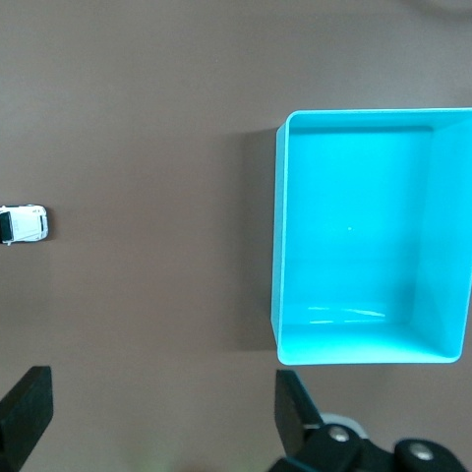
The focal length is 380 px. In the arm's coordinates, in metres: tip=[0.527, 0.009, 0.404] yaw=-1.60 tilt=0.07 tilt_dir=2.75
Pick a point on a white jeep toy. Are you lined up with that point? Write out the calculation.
White jeep toy: pixel (7, 223)
Spot straight below the gripper: (189, 226)
Gap right in the image: about -0.252 m
Gap up in the image: about 0.015 m
Image right, in the arm's axes = (cos(yaw), sin(yaw)) = (cos(-1.60), sin(-1.60)) = (-0.029, -1.000)
Image up, in the arm's axes = (-sin(yaw), cos(yaw)) = (1.000, -0.029)
Move = gap right * image right + gap up * image up = -0.252 * (-0.029, -1.000) + 0.015 * (1.000, -0.029) = (0.022, 0.252) m
Target = tip + move = (0.527, 0.009) + (0.022, 0.252) = (0.549, 0.261) m
Distance to move = sqrt(0.022^2 + 0.252^2) = 0.253 m
Lined up (within 0.02 m)? 0.253 >= 0.02, so no
